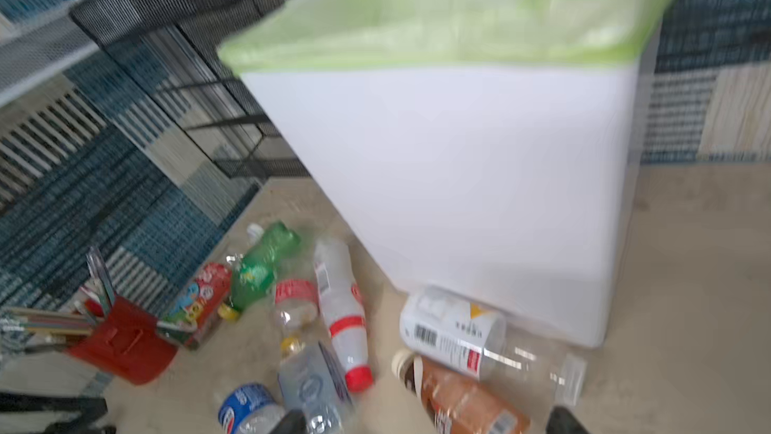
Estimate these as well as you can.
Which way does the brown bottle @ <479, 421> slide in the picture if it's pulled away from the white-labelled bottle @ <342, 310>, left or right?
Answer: Right.
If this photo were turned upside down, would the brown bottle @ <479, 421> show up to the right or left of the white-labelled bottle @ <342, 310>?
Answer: Left.
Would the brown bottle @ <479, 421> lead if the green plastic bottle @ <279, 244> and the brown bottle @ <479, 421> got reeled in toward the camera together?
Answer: Yes.
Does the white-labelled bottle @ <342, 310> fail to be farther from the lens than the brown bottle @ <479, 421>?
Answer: No.
